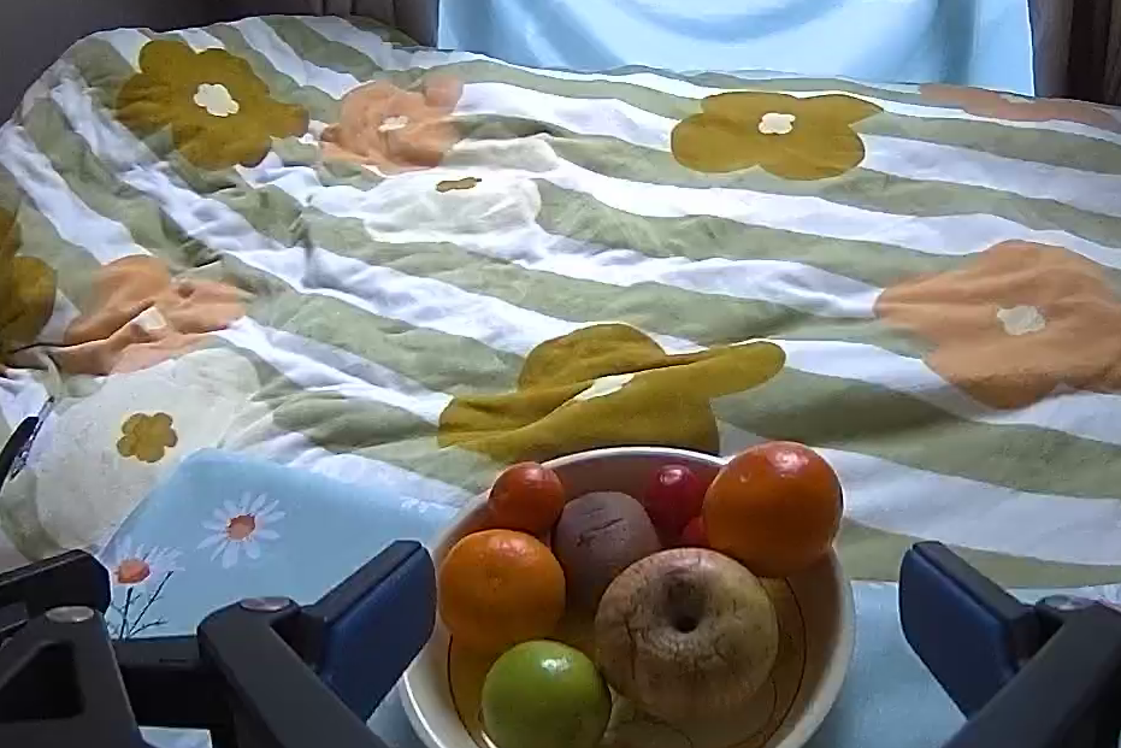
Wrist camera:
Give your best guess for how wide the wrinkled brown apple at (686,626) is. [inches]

~2.8 in

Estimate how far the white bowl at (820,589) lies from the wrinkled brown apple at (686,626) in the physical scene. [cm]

~7.5 cm

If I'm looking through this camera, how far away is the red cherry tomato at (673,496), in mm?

~424 mm

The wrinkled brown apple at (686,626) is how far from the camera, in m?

~0.339 m

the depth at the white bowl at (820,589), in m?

~0.384 m

